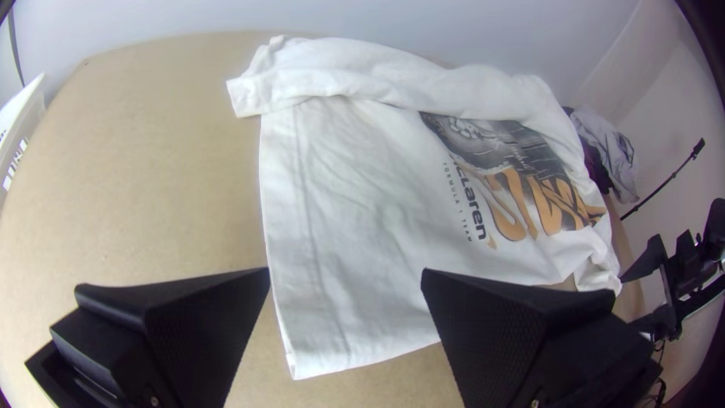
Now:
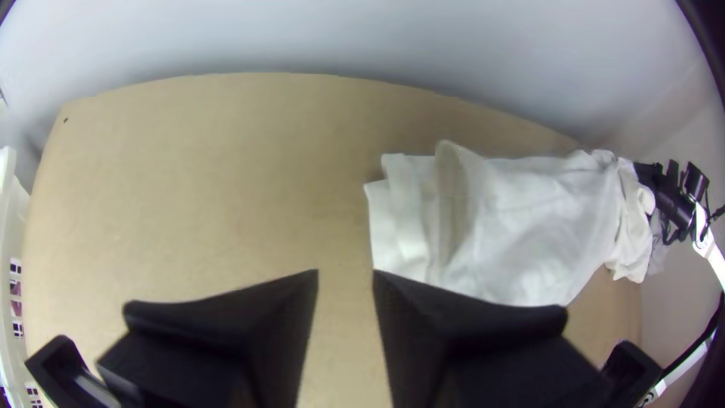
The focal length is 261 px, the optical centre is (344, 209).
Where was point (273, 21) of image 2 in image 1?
[226, 13]
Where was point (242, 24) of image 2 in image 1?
[206, 16]
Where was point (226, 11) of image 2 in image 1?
[195, 8]
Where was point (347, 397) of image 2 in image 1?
[216, 165]
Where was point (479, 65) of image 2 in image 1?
[391, 31]
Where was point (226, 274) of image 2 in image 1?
[164, 101]
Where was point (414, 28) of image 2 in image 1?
[326, 7]
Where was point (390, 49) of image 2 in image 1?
[311, 26]
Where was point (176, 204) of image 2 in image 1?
[147, 80]
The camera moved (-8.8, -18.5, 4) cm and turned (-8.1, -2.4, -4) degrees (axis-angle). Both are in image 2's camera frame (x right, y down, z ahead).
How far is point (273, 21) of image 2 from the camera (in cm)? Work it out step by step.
In image 1: (226, 13)
Lens distortion: too large to triangulate
Depth ~ 25.8 cm
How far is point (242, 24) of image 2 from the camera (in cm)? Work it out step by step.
In image 1: (206, 16)
Lens distortion: too large to triangulate
Depth ~ 25.1 cm
